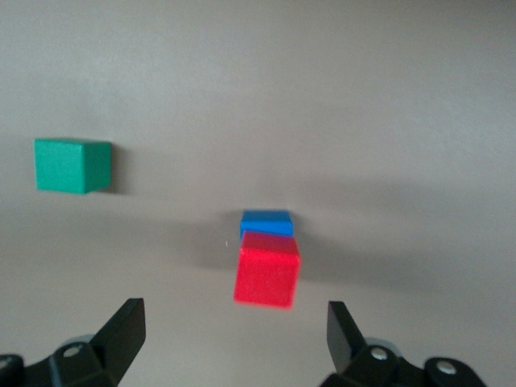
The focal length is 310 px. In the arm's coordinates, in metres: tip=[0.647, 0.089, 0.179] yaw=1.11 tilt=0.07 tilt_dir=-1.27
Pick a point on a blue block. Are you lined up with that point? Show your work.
Blue block: pixel (266, 222)
Where the gripper would land: (252, 245)
Offset right in the image: about 0.011 m
Offset up in the image: about 0.010 m
Image right, in the arm's axes = (cos(yaw), sin(yaw)) = (cos(1.11), sin(1.11)) = (0.445, 0.896)
Image up, in the arm's axes = (-sin(yaw), cos(yaw)) = (-0.896, 0.445)
Move = offset right * image right + offset up * image up = 0.011 * (0.445, 0.896) + 0.010 * (-0.896, 0.445) = (-0.004, 0.014) m
New position = tip + move = (0.647, 0.089) + (-0.004, 0.014) = (0.643, 0.103) m
Distance to move = sqrt((-0.004)^2 + 0.014^2) = 0.015 m
Lined up (within 0.02 m)? 0.015 < 0.02, so yes
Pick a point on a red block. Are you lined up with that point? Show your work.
Red block: pixel (266, 270)
Where the gripper would land: (252, 245)
Offset right in the image: about 0.012 m
Offset up in the image: about -0.020 m
Image right, in the arm's axes = (cos(yaw), sin(yaw)) = (cos(1.11), sin(1.11)) = (0.445, 0.896)
Image up, in the arm's axes = (-sin(yaw), cos(yaw)) = (-0.896, 0.445)
Move = offset right * image right + offset up * image up = 0.012 * (0.445, 0.896) + (-0.020) * (-0.896, 0.445) = (0.023, 0.002) m
New position = tip + move = (0.647, 0.089) + (0.023, 0.002) = (0.670, 0.091) m
Distance to move = sqrt(0.023^2 + 0.002^2) = 0.023 m
Lined up (within 0.02 m)? 0.023 >= 0.02, so no
